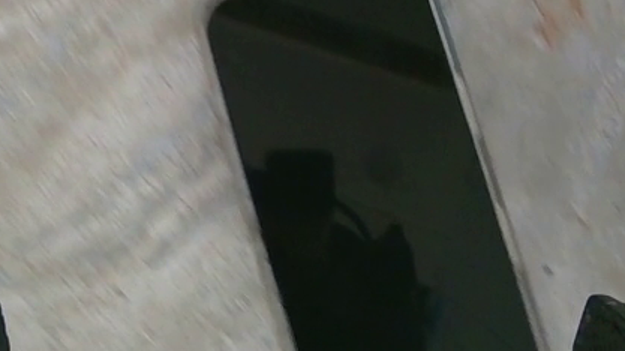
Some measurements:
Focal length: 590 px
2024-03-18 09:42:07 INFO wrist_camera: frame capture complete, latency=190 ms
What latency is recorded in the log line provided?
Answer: 190 ms
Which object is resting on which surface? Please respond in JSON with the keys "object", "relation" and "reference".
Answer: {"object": "phone", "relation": "on", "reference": "light-coloured surface"}
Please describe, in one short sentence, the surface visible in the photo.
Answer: The surface is pale and mottled, with faint reddish-brown marks.
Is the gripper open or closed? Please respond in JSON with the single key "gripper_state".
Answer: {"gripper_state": "open"}
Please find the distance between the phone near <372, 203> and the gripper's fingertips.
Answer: 3.3 in
